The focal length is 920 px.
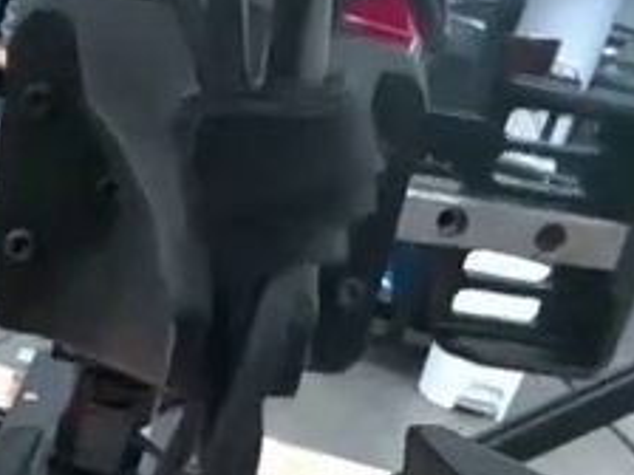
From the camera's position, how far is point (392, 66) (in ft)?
0.52

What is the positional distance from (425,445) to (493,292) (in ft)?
0.33

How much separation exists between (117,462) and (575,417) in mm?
268

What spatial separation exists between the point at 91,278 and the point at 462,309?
3.32 inches

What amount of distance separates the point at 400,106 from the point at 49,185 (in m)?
0.06

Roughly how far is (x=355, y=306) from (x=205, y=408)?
67 mm

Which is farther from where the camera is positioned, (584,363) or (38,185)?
(584,363)

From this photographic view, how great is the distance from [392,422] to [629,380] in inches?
117.50

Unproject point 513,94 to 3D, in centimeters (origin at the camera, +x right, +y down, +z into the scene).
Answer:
(3.7, -2.7, 19.0)

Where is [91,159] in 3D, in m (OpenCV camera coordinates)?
(-0.037, -0.013, 0.147)

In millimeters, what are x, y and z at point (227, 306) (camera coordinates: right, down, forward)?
(-10, 8, 100)

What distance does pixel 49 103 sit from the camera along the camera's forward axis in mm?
144

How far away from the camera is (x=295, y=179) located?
100 millimetres

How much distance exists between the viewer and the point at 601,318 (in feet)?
0.65

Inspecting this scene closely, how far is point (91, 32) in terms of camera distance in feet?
0.46

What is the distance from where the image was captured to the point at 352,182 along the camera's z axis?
0.335ft

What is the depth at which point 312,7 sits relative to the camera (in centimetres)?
10.8

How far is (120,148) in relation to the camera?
0.420 feet

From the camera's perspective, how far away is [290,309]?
0.10 m
